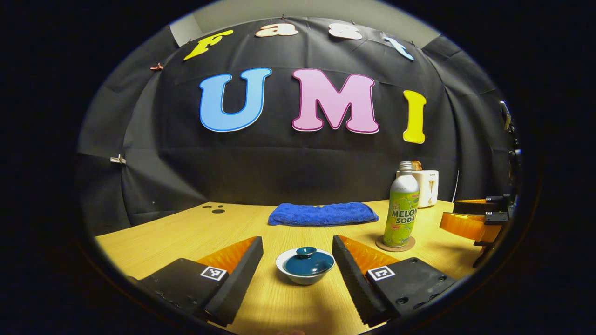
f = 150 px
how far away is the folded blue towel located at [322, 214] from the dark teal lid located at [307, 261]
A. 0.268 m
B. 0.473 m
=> A
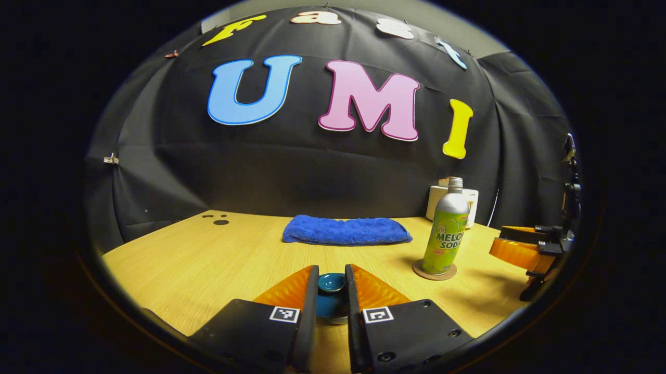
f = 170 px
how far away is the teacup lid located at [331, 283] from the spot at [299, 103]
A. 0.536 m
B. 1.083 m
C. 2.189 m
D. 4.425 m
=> A
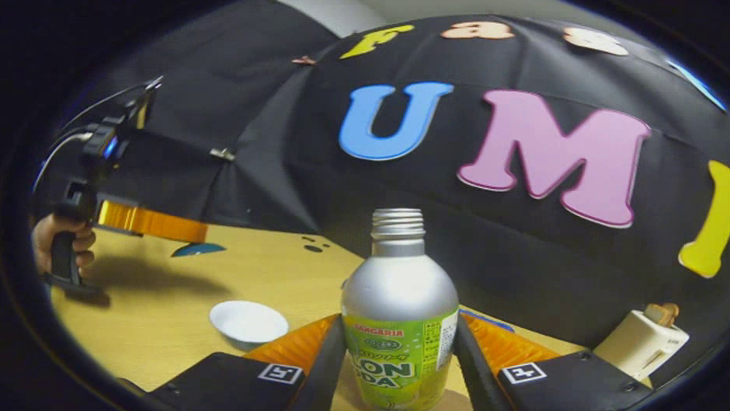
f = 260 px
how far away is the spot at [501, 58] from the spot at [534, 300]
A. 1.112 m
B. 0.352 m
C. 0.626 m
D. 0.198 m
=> C
